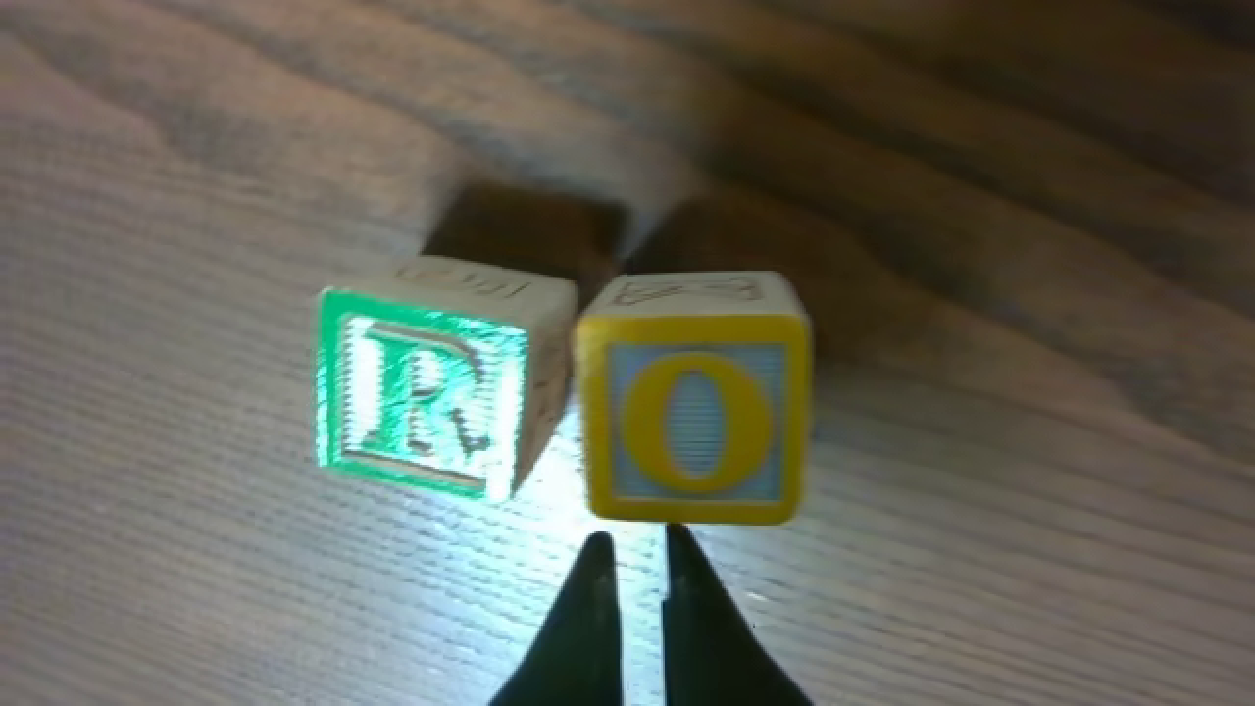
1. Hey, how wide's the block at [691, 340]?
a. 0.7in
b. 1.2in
b
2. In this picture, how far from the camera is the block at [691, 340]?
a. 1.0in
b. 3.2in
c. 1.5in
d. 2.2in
b
